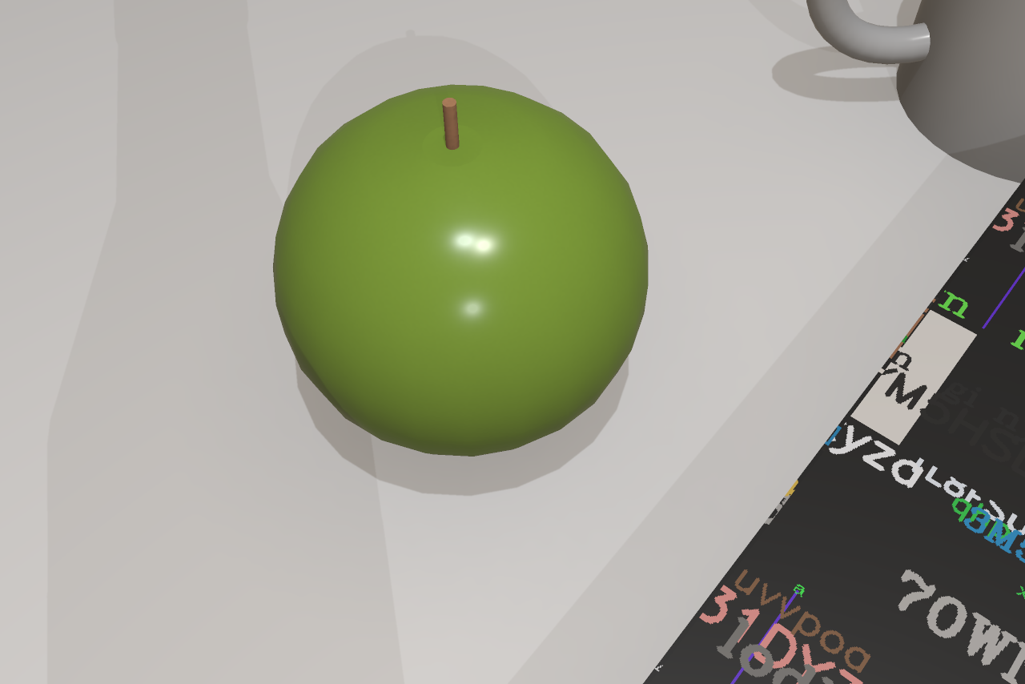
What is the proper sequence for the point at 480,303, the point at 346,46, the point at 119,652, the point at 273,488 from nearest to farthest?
the point at 480,303
the point at 119,652
the point at 273,488
the point at 346,46

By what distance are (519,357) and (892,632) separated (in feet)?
0.270

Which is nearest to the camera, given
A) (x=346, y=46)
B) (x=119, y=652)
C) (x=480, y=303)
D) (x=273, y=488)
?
(x=480, y=303)

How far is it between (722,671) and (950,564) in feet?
0.159

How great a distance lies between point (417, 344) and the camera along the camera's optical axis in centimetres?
19.0

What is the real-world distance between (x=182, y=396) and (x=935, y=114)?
0.697ft

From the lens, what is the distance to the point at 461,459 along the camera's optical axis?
23.9 centimetres

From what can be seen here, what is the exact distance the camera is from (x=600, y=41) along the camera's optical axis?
1.070ft

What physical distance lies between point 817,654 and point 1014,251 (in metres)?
0.111

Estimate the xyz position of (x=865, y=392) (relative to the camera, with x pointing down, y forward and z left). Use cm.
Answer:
(1.1, 22.0, -7.3)

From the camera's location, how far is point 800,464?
23.7cm

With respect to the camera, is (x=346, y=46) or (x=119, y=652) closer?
(x=119, y=652)

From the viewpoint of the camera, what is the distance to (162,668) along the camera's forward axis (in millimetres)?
211

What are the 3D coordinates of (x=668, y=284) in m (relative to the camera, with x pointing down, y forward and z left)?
(-0.014, 0.268, -0.039)

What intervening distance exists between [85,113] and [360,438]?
0.469 ft

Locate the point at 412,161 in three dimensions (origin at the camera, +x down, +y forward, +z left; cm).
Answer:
(-3.3, 19.4, 1.8)

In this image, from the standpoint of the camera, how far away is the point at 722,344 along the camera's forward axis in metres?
0.257

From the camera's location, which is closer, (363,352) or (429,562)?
(363,352)

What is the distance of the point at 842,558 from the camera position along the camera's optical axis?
0.197 meters

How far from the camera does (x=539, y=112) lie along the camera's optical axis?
20.8 centimetres

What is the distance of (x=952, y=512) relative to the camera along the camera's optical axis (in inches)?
7.97

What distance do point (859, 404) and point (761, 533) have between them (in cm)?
3.7

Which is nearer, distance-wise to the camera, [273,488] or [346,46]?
[273,488]
